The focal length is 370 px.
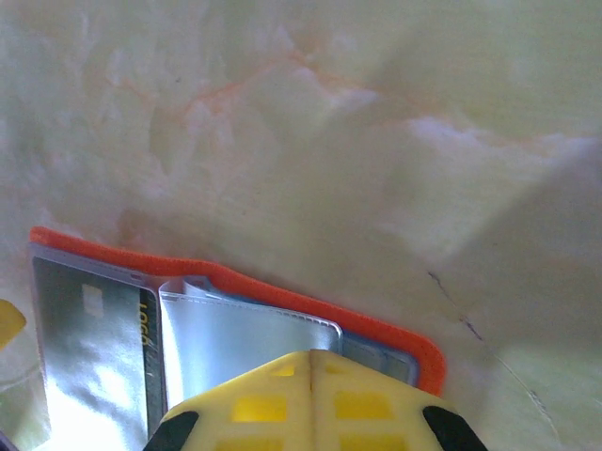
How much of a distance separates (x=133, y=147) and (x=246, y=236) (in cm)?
5.4

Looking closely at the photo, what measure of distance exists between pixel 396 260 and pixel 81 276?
10.5cm

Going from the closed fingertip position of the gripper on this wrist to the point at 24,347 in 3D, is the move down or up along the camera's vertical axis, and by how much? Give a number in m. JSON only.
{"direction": "down", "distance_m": 0.034}

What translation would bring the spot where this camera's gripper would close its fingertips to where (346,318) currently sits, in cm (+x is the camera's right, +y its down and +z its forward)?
(0.9, -1.3, 0.0)

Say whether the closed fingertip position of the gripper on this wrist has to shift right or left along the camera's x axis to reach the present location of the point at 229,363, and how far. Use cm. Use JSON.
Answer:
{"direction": "left", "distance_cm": 2.3}

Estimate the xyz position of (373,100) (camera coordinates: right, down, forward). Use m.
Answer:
(0.015, -0.027, 0.079)

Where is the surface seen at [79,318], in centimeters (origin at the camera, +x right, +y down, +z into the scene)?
(-8.0, 3.3, 12.9)

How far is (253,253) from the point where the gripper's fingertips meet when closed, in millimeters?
35

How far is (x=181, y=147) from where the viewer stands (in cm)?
11.2

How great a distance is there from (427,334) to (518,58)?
59mm

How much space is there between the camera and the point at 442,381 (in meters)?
0.09

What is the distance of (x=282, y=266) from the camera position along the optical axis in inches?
4.00

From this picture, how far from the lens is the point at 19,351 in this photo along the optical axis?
0.22 m

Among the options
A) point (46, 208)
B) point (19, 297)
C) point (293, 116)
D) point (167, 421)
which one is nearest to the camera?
point (167, 421)

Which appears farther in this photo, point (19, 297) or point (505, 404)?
point (19, 297)

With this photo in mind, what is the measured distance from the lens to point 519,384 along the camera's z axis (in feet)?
0.25

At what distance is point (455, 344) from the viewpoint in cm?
8.1

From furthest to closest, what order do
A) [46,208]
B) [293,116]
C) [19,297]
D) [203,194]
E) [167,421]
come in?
[19,297] → [46,208] → [203,194] → [293,116] → [167,421]

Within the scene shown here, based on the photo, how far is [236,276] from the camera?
0.11 m

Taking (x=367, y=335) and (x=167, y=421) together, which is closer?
(x=167, y=421)

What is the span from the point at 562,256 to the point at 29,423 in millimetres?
305

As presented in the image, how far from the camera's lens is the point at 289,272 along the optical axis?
101 millimetres

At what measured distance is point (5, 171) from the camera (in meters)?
0.18

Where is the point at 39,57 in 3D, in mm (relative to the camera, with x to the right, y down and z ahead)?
(-103, -66, 141)

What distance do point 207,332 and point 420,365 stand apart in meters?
0.06

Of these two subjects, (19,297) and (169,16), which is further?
(19,297)

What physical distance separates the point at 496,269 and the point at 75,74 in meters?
0.15
